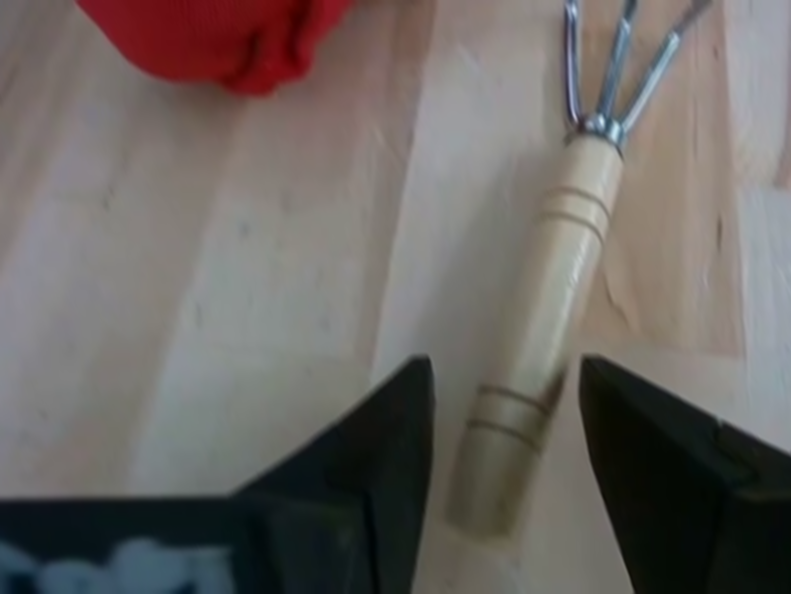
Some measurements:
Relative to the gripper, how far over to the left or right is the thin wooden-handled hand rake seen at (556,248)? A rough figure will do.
1 centimeter right

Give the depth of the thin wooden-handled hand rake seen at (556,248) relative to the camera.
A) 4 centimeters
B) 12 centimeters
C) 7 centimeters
B

